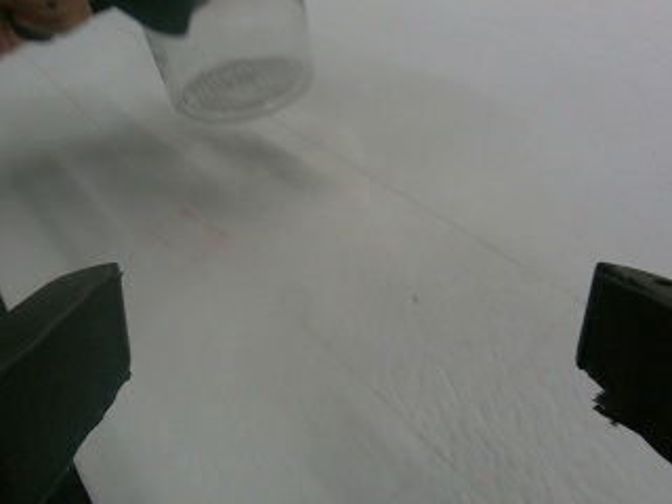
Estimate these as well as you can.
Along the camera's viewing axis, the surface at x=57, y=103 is 368 millimetres out.
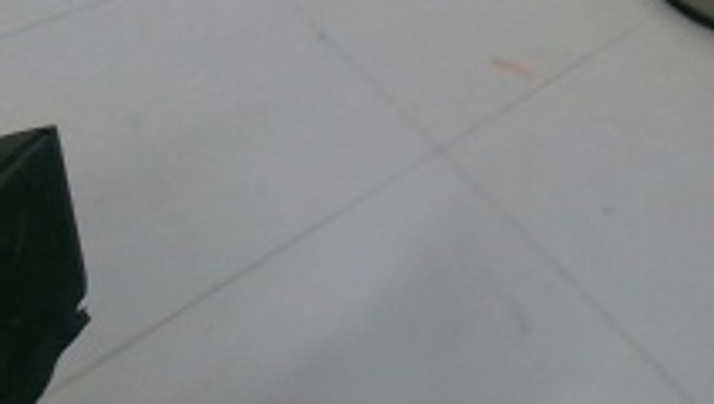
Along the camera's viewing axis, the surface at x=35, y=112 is 177 millimetres out.
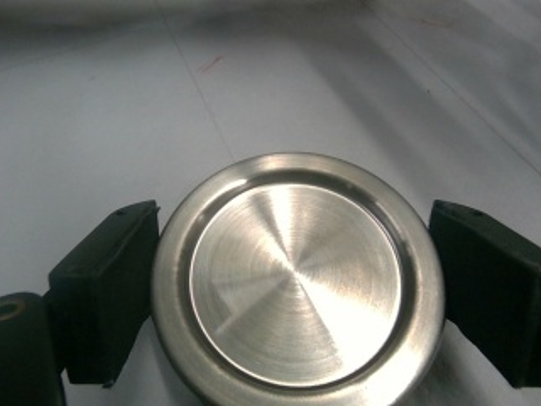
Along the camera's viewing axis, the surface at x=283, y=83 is 152 millimetres out.
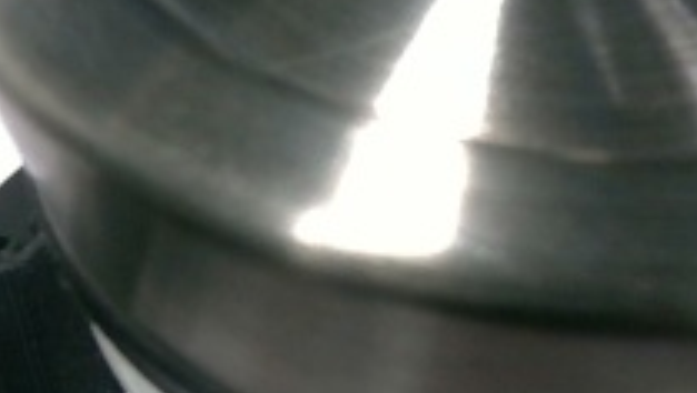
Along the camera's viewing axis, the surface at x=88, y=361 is 87 millimetres out.
